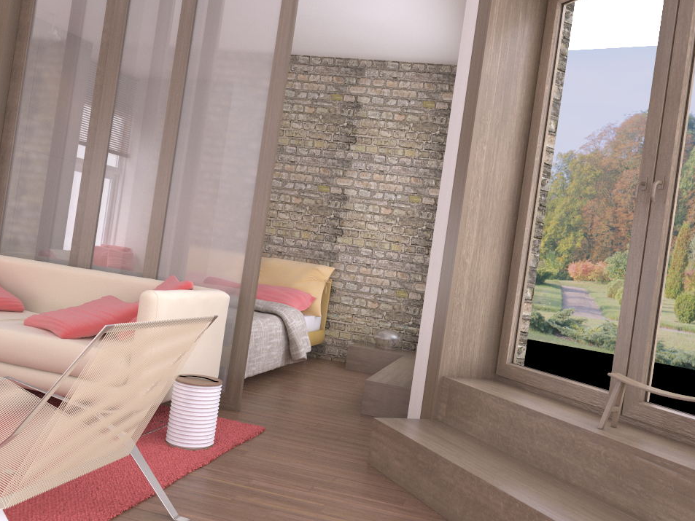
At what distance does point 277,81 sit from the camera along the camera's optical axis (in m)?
4.12

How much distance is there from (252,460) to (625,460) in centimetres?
169

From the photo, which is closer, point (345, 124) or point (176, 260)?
point (176, 260)

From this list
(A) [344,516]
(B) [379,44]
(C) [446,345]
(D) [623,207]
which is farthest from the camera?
(B) [379,44]

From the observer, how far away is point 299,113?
23.3 feet

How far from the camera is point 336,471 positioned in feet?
10.4

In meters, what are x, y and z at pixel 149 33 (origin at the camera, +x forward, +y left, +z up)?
(4.43, 1.35, 1.54)

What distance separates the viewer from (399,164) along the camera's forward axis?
6.80 meters

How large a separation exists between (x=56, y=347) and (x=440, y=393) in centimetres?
201

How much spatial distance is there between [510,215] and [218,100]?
2014 mm

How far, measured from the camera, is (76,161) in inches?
180

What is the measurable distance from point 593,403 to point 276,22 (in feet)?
9.68

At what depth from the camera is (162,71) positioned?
4388mm

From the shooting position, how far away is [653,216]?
289cm

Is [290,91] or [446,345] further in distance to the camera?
[290,91]

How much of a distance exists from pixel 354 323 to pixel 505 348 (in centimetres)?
330

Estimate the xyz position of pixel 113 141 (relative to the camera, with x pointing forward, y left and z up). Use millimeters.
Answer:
(4455, 1605, 815)

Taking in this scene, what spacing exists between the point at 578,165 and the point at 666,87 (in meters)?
0.58

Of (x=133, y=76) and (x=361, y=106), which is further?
(x=361, y=106)

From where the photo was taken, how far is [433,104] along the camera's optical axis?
674cm

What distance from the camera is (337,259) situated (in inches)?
272

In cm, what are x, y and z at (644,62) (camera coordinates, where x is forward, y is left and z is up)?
(308, -141, 95)

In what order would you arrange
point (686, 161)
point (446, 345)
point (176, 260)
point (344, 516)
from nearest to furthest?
point (344, 516) < point (686, 161) < point (446, 345) < point (176, 260)
